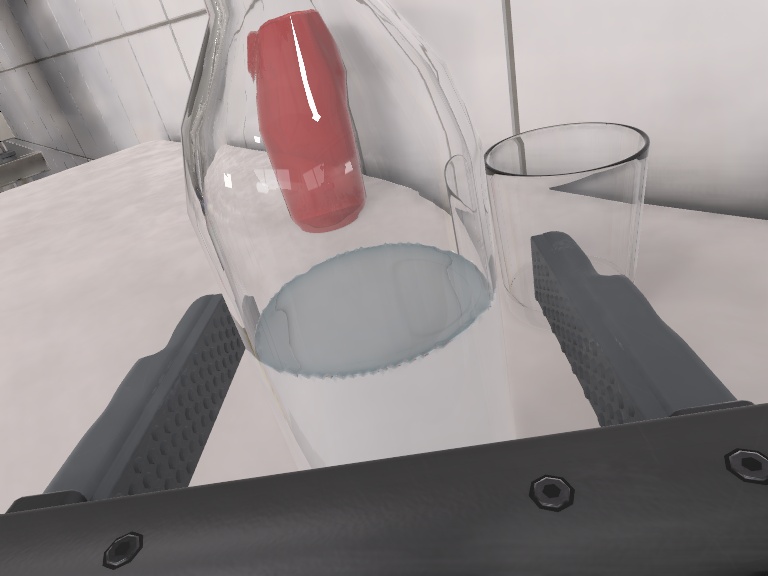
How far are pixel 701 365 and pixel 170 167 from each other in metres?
0.878

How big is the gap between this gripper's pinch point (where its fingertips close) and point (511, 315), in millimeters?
170

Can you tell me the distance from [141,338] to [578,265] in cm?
33.8

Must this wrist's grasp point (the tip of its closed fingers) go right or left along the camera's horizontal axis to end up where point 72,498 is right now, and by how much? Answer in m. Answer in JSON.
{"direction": "left", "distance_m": 0.050}

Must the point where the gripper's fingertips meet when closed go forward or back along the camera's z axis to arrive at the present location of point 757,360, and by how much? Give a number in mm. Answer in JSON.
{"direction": "forward", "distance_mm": 83}

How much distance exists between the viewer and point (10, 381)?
1.184ft

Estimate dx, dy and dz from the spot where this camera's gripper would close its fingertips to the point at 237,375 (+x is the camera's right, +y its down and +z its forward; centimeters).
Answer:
(-8.7, 5.1, 15.8)

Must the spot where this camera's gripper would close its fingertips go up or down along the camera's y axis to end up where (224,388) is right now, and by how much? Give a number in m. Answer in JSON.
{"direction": "down", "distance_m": 0.026}

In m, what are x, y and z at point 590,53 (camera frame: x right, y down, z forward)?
(0.154, -0.175, 0.384)

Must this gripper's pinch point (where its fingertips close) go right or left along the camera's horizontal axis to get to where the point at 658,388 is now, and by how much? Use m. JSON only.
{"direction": "right", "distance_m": 0.045}

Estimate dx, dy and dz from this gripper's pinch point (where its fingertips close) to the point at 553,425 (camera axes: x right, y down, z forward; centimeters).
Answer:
(7.6, 5.9, 7.6)

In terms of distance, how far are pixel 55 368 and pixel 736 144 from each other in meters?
0.491

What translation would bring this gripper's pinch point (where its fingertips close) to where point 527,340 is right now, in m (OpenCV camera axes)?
(0.080, 0.027, 0.129)

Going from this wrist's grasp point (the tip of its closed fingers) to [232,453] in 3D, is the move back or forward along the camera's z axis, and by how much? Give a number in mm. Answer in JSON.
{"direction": "forward", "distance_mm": 103}

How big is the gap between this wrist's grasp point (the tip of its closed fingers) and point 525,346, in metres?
0.150

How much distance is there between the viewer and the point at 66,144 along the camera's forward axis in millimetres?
1905

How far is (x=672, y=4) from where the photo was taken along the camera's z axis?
13.06 inches

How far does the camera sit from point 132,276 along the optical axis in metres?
0.478

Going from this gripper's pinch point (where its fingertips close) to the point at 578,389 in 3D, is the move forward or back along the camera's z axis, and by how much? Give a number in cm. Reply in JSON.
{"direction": "forward", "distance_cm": 9.1}

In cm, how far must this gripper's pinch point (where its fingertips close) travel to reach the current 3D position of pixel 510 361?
14.0
